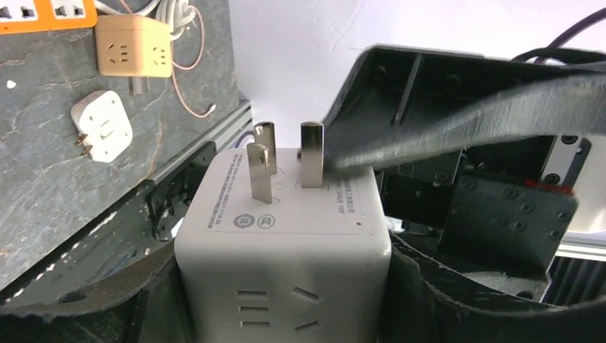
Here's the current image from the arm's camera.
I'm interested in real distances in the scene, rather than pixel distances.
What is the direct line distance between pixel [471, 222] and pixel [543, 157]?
4.3 cm.
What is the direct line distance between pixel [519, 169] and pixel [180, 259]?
16.0 cm.
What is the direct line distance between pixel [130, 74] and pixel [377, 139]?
32.7 cm.
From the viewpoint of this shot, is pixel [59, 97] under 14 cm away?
No.
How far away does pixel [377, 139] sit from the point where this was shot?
11.4 cm.
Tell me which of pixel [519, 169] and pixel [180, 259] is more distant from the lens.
Pixel [519, 169].
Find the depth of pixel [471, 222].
17.8 cm.
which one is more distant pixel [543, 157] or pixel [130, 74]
Pixel [130, 74].
